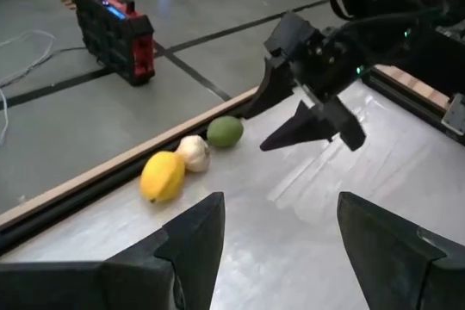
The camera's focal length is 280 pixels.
Input: Check whether the width of the green fruit at (225, 129) is under 74 mm.
Output: yep
Input: What gripper opening do I need for the yellow fruit at (162, 177)? Measure in millimetres. Just the number.
Output: 47
Input: Depth estimate for the green fruit at (225, 129), please. Measure in millimetres. Just the number.
Output: 405
